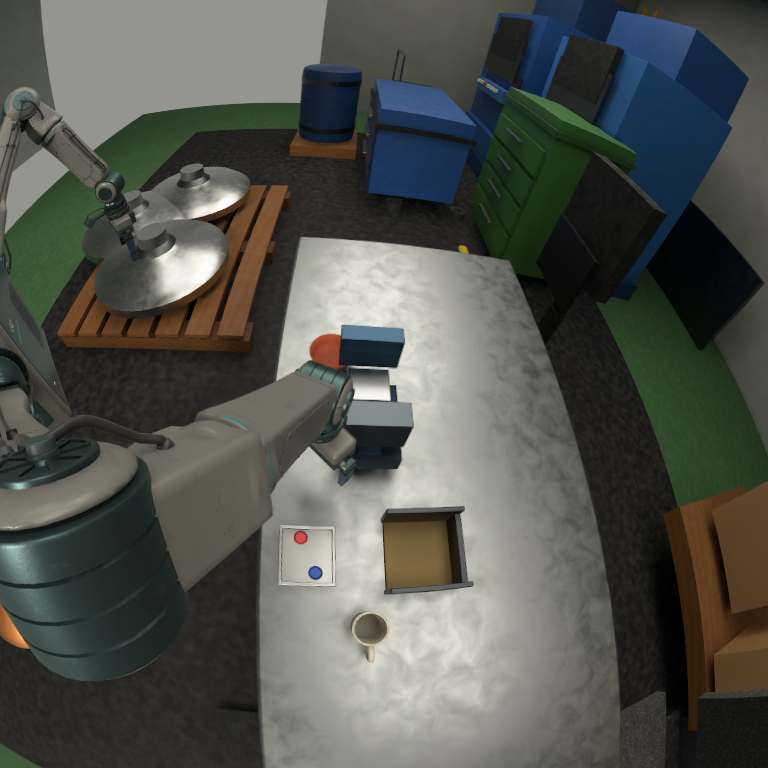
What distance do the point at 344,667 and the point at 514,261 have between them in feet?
8.114

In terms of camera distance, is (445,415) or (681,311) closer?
(445,415)

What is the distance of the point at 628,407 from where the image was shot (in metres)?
2.074

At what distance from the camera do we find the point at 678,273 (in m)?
2.885

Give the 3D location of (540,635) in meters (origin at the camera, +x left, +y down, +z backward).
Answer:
(-0.333, 0.535, -0.608)

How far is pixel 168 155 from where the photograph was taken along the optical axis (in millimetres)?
3184

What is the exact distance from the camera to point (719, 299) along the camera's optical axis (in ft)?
7.827

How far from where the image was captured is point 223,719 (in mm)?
881

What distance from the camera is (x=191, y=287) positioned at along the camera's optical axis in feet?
5.509

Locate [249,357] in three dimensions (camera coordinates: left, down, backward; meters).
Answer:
(0.700, -0.138, -1.830)

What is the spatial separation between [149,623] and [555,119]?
2.380 metres

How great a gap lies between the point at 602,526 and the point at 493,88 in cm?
409.2

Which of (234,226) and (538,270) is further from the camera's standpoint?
(538,270)

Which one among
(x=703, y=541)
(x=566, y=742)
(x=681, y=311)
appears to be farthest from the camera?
(x=681, y=311)

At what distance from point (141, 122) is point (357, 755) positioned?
7191 mm

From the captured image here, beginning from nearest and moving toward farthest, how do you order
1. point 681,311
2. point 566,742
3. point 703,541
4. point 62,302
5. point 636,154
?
point 566,742
point 703,541
point 636,154
point 62,302
point 681,311

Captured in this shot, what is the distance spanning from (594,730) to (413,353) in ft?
3.540

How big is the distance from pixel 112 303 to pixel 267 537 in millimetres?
1659

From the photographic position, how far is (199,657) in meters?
1.024

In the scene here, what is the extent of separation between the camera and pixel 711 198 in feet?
8.681

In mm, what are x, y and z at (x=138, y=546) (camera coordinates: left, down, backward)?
(96, 64, -112)

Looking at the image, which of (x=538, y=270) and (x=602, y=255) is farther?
(x=538, y=270)

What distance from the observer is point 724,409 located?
2308 mm
